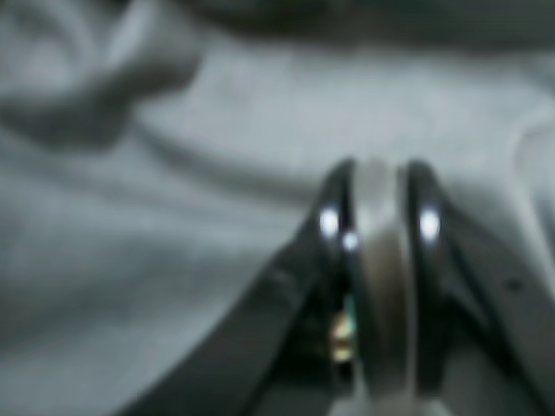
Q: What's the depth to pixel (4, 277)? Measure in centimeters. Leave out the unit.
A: 19.3
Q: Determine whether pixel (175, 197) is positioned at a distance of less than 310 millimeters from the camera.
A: Yes
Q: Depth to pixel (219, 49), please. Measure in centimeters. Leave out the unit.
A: 19.6
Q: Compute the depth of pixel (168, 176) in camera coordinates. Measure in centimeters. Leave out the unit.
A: 19.1
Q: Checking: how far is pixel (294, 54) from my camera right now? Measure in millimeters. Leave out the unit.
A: 191
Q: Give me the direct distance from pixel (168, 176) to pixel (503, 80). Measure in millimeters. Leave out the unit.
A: 113
